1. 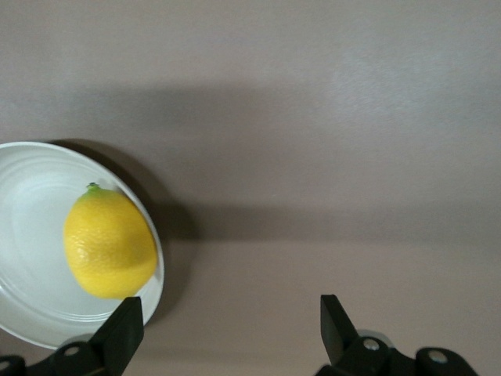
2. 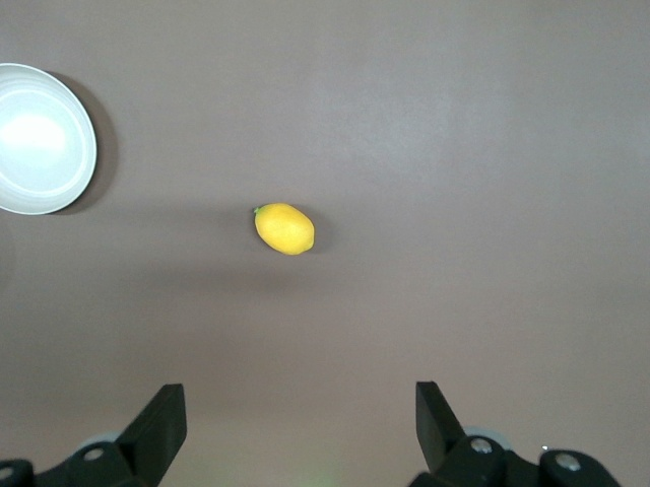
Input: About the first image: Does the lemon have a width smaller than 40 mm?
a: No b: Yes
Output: a
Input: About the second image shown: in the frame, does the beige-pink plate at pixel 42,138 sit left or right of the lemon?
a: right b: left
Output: b
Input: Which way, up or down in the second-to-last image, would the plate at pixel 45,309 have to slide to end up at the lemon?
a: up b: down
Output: a
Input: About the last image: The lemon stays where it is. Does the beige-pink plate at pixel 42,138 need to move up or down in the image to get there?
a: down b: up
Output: a
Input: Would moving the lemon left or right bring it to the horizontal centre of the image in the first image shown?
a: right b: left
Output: a
